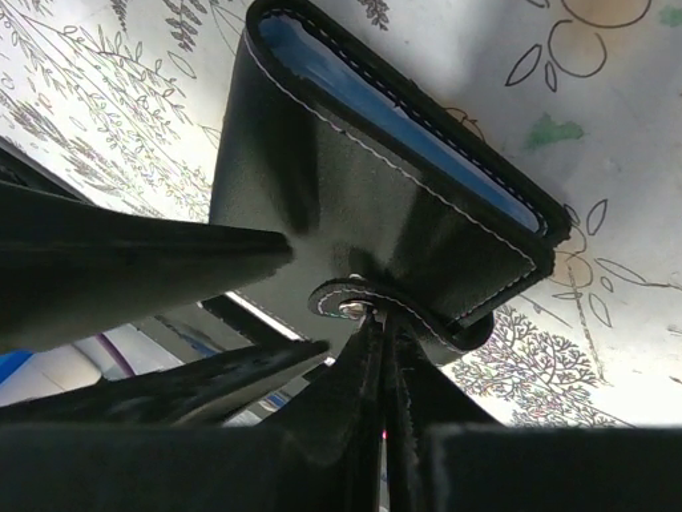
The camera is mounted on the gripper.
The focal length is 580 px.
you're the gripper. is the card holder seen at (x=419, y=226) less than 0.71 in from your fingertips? no
